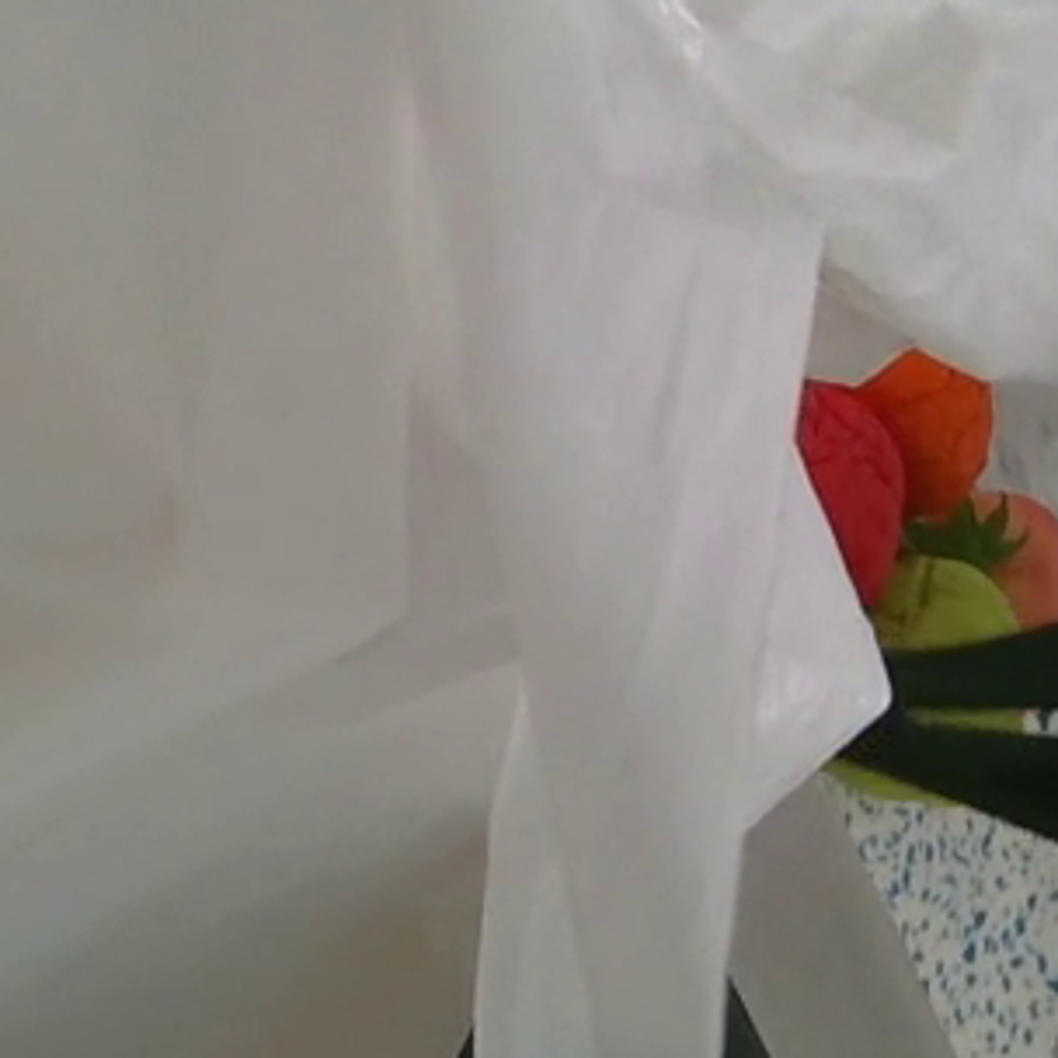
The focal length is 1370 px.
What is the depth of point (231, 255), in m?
0.256
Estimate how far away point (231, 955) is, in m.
0.247
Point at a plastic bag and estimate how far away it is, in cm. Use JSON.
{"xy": [165, 220], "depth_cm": 25.8}
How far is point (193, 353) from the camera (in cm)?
26.0
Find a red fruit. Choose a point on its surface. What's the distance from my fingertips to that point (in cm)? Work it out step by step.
Where the fingertips would meet: at (609, 942), depth ≈ 9.6 cm
Red fruit: at (854, 464), depth ≈ 33.2 cm
Forward = object depth - fingertip depth = 33.2 - 9.6 = 23.6 cm
Right of the fingertips ≈ 6.3 cm
Down from the fingertips ≈ -3.5 cm
Total distance = √(forward² + right² + down²) = √(23.6² + 6.3² + (-3.5)²) = 24.7 cm
